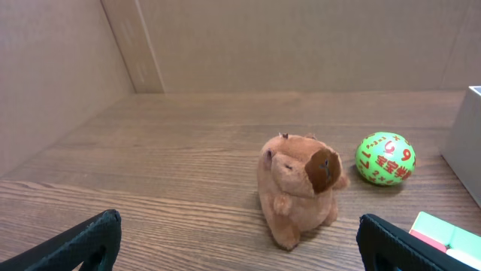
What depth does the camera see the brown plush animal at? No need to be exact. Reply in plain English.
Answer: The camera is 0.21 m from the brown plush animal.
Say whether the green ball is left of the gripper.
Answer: No
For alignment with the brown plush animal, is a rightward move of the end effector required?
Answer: Yes
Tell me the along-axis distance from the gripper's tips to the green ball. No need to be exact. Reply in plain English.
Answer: I'd say 0.17 m.
